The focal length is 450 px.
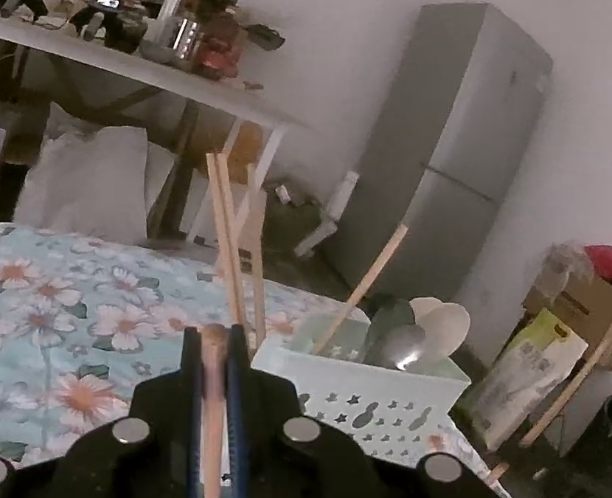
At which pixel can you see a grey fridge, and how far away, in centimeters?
(450, 166), 215.2 centimeters

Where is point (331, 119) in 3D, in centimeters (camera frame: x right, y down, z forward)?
(15.7, -71.0, 245.7)

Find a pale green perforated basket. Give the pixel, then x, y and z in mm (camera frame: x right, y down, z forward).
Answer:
[361, 402], at (41, 103, 297)

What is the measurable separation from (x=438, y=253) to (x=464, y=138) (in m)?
0.61

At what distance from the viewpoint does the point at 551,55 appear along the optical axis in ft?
7.30

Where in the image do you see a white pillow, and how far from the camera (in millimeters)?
(88, 181), 1418 millimeters

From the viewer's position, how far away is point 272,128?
1.13m

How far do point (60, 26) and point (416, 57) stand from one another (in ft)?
6.17

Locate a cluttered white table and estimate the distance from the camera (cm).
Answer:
[88,52], 93.8 cm

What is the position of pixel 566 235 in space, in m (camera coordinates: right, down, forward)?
(1.309, -0.055, 1.996)

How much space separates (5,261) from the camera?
1.373 feet

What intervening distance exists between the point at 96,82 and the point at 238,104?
3.687ft

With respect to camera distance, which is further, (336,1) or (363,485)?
(336,1)

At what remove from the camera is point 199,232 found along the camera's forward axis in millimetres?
1891

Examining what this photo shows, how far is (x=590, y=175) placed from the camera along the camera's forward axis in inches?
75.75

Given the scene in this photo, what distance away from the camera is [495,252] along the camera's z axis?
240.4 cm

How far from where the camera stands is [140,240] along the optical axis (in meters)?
1.64

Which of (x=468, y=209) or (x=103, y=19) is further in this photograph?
(x=468, y=209)

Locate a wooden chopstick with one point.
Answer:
[212, 446]

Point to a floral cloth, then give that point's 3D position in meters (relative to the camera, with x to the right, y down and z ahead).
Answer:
[29,328], at (-0.237, 0.072, 0.340)

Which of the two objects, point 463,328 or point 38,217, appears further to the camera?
point 38,217

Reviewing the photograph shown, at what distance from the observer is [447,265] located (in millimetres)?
2422

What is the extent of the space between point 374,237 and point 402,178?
0.34 m
